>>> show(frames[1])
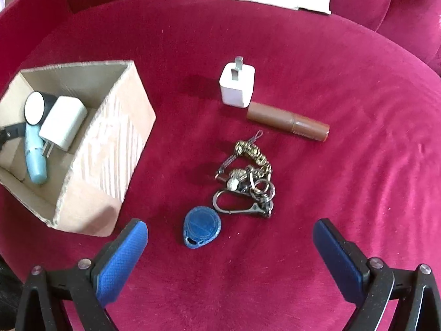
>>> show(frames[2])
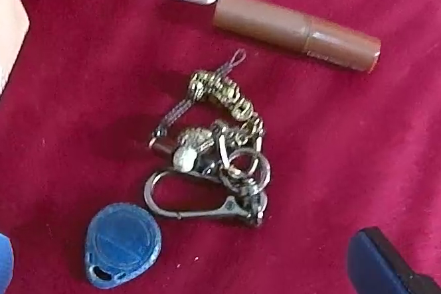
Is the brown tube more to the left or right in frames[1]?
right
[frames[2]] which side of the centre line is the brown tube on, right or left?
right
